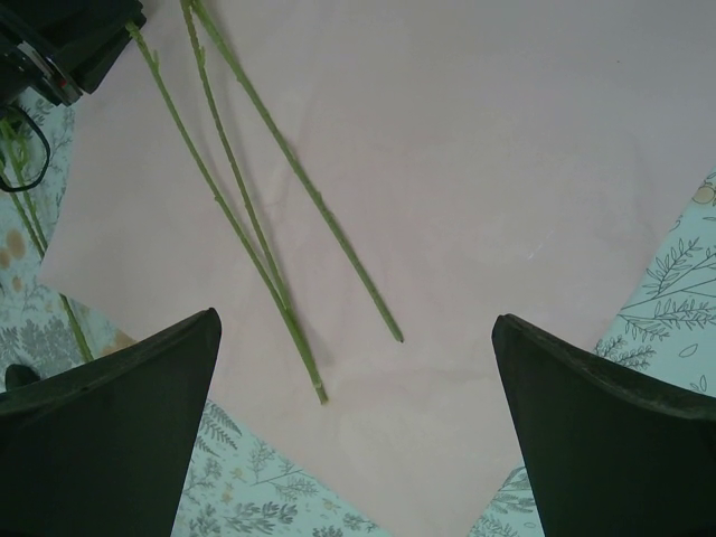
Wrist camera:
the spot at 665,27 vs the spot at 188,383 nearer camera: the spot at 188,383
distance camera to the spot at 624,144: 10.1 inches
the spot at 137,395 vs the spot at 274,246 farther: the spot at 274,246
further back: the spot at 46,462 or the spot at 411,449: the spot at 411,449
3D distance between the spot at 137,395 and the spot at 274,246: 11.4 inches
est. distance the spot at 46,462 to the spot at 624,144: 11.7 inches
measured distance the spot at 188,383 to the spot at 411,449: 10.9 inches
